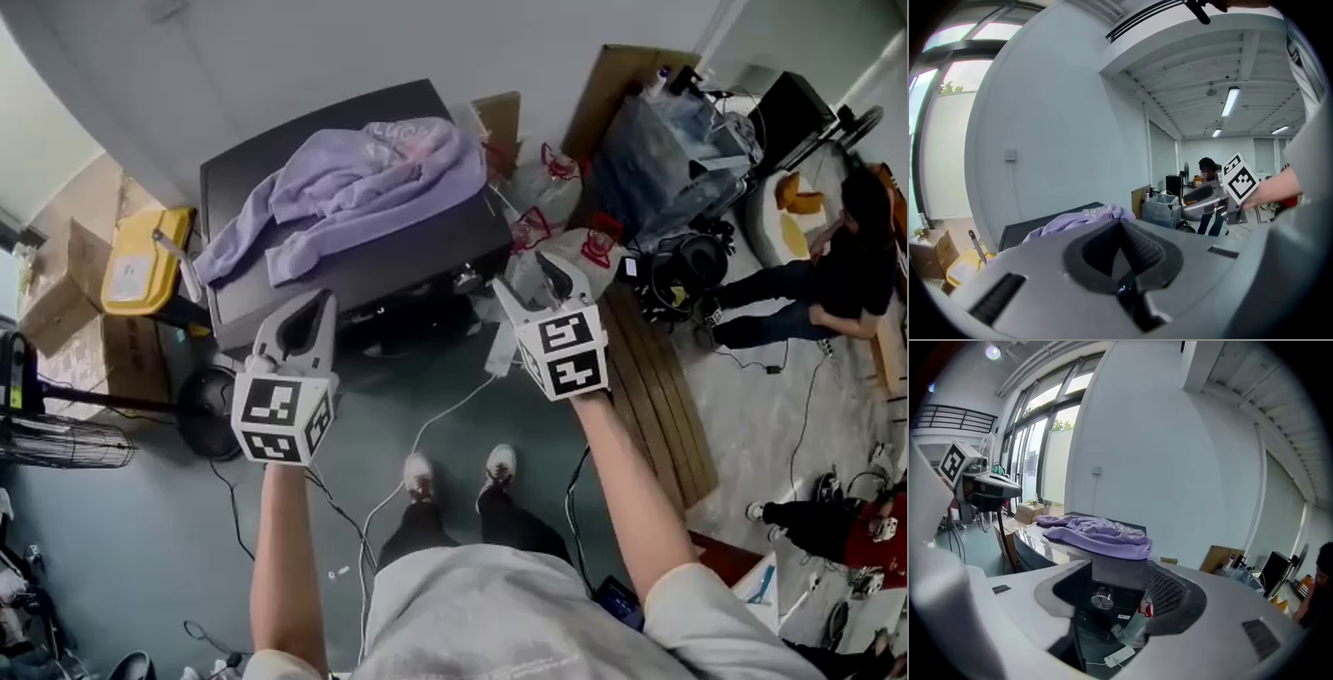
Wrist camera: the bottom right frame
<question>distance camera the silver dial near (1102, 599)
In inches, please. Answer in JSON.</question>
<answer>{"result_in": 8.0}</answer>
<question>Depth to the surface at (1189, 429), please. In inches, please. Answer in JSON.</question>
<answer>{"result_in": 25.5}</answer>
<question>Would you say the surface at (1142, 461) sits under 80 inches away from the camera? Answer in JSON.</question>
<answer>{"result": true}</answer>
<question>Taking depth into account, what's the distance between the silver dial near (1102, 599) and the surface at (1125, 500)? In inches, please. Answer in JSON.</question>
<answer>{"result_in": 31.4}</answer>
